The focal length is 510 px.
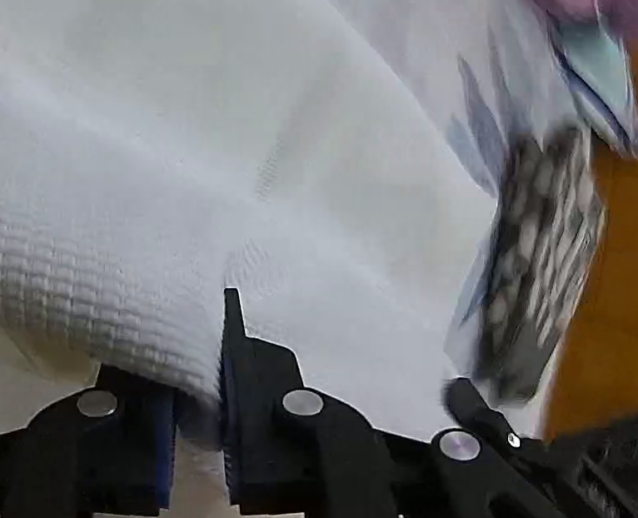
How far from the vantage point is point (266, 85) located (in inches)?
10.45

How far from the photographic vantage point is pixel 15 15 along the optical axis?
0.158 m

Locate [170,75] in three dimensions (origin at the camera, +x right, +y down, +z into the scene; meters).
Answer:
(-0.068, -0.086, 0.220)

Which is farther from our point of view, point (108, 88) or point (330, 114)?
point (330, 114)

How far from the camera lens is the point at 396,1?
38.7 centimetres

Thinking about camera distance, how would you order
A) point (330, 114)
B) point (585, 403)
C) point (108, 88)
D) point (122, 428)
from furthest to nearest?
point (585, 403)
point (330, 114)
point (108, 88)
point (122, 428)

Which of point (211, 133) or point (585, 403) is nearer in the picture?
point (211, 133)

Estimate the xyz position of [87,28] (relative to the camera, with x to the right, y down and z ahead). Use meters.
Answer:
(-0.097, -0.098, 0.185)

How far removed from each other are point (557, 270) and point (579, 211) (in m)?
0.090

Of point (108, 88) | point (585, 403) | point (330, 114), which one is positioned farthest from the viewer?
point (585, 403)

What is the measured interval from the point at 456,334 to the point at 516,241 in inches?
4.75

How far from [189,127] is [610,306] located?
968 mm

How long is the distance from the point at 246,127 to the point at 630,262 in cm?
95.9

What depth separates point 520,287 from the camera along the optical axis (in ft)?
1.808

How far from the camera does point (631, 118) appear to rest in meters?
0.971

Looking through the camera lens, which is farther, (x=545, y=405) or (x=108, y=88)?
(x=545, y=405)

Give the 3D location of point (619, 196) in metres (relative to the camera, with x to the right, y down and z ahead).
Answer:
(0.664, -0.100, 0.966)

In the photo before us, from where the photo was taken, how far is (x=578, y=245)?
637mm

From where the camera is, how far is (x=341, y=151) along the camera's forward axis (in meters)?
0.311

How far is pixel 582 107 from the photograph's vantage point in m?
0.922

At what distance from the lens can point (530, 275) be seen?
0.548m

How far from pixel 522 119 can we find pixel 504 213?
172mm

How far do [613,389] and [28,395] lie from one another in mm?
989
